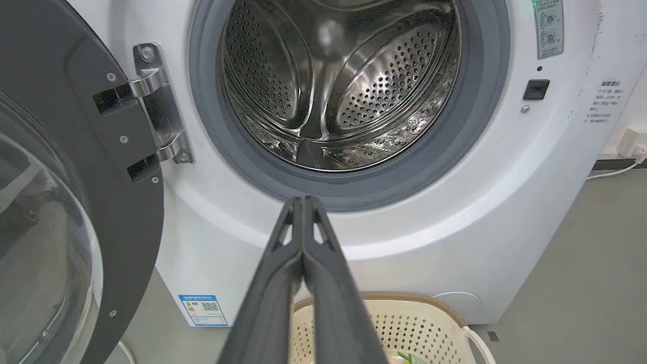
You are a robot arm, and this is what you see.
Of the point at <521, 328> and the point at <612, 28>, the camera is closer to the point at <612, 28>.
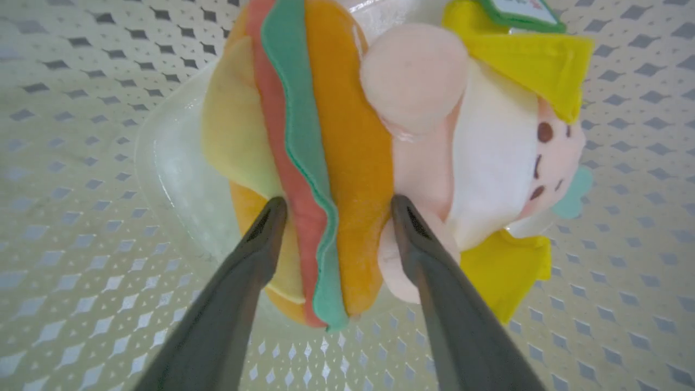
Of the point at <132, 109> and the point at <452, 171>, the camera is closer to the point at <452, 171>.
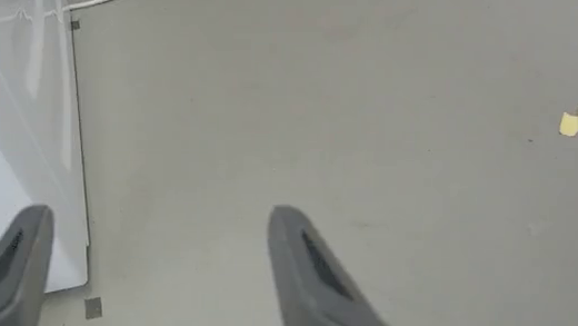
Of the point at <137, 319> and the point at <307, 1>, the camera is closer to the point at <137, 319>.
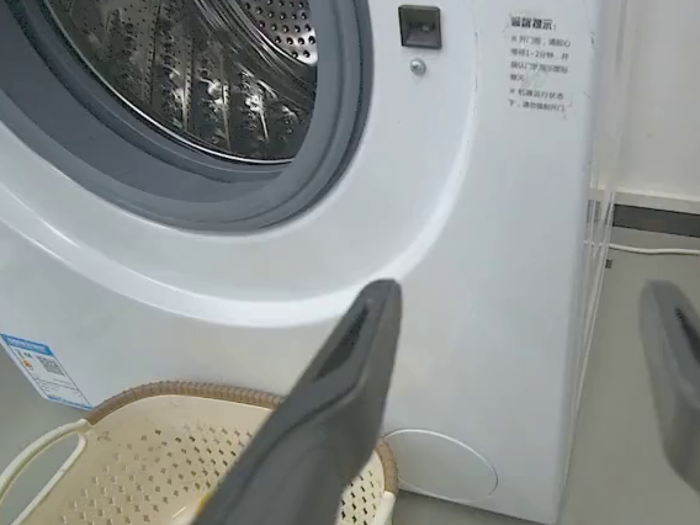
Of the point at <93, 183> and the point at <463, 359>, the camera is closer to the point at <463, 359>.
